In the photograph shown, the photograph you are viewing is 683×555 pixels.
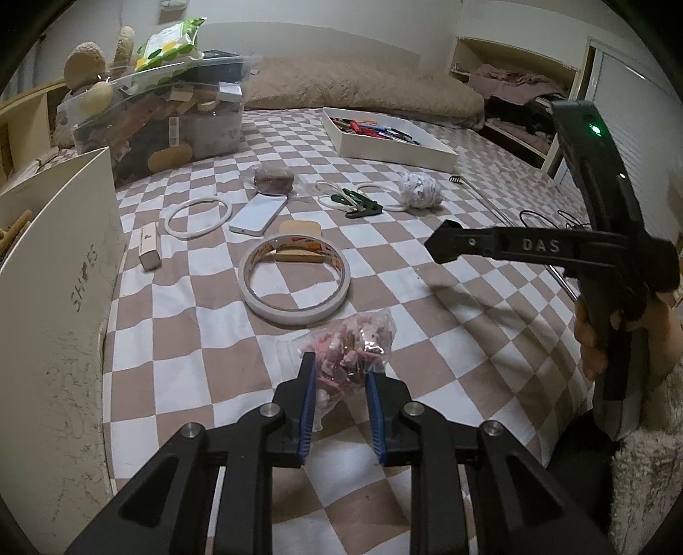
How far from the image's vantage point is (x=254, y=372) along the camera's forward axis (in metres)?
0.150

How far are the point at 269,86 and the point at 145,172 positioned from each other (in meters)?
0.612

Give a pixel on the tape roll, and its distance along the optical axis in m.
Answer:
(294,277), 0.216 m

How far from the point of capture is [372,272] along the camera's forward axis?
0.233 m

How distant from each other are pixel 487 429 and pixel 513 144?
1.457 metres

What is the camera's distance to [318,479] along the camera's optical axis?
111 millimetres

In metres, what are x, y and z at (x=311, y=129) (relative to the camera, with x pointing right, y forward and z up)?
(-0.069, 0.574, 0.418)

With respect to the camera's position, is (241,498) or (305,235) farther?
(305,235)

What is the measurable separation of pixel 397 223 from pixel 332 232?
87 mm

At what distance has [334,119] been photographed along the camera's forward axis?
0.625 meters

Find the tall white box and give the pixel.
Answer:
[55, 299]

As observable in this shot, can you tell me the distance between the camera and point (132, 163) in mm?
313

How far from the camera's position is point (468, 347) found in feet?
0.613

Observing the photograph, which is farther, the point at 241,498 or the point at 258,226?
the point at 258,226

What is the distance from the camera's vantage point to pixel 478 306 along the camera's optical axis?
0.730 feet

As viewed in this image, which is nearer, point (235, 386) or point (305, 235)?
point (235, 386)

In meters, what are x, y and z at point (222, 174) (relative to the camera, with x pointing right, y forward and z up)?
(-0.177, 0.340, 0.179)

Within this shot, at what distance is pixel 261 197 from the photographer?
29.0cm

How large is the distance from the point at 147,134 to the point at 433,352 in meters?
0.516
